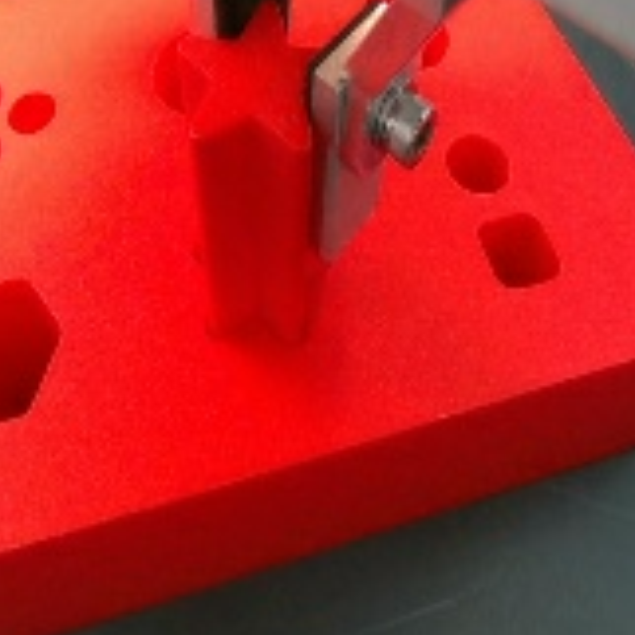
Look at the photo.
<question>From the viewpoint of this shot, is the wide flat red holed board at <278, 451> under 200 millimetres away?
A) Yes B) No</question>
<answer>A</answer>
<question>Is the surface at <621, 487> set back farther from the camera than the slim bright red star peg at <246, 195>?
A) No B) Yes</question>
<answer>B</answer>
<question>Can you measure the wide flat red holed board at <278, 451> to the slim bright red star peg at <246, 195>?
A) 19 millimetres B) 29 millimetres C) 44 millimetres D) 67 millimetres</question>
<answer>C</answer>
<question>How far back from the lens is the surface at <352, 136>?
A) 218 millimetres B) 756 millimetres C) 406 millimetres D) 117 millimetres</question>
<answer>D</answer>
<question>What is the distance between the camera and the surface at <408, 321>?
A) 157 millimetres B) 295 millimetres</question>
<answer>A</answer>
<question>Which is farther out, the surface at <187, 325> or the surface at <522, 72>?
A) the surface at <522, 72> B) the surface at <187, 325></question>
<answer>A</answer>
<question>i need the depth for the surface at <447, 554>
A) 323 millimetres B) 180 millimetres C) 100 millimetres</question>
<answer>B</answer>
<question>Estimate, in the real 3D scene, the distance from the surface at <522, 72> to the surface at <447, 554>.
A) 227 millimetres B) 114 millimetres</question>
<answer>B</answer>
